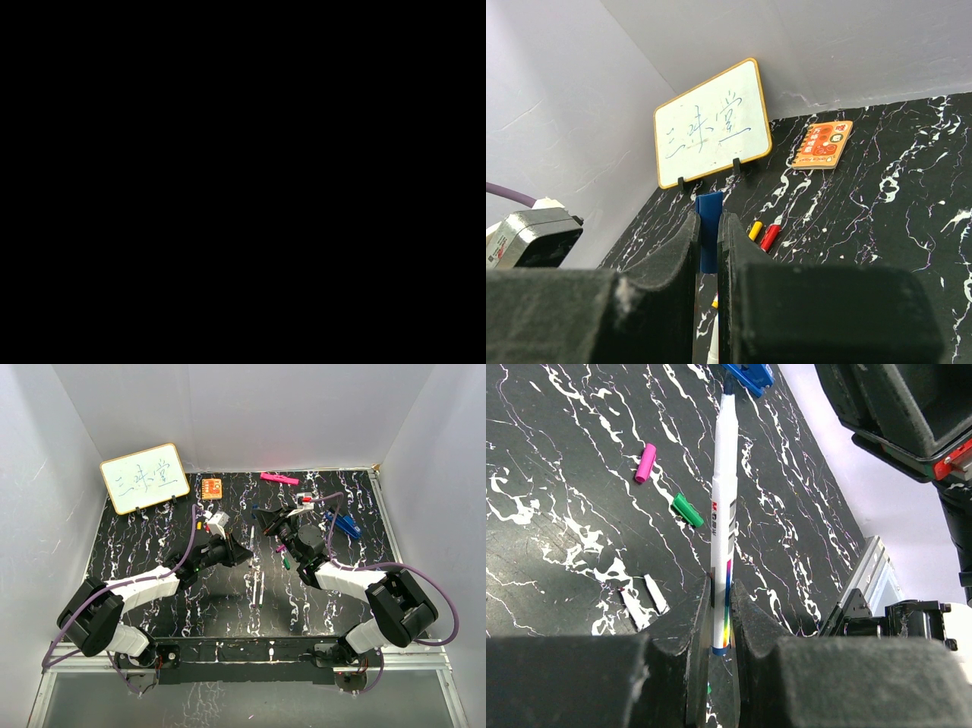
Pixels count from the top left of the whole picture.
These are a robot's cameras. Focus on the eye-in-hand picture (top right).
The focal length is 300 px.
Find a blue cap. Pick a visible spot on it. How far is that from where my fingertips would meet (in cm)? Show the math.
Where the fingertips would meet: at (713, 218), depth ~ 14.9 cm
Blue cap: at (708, 205), depth ~ 14.3 cm
Ahead = object depth - fingertip depth = 14.3 - 14.9 = -0.6 cm
Right of the fingertips ~ -0.2 cm
Down from the fingertips ~ -0.7 cm
Total distance = sqrt(ahead**2 + right**2 + down**2) = sqrt((-0.6)**2 + (-0.2)**2 + (-0.7)**2) = 0.9 cm
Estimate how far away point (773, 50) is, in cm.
56.7
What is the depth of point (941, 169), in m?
0.358
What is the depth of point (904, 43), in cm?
43.3
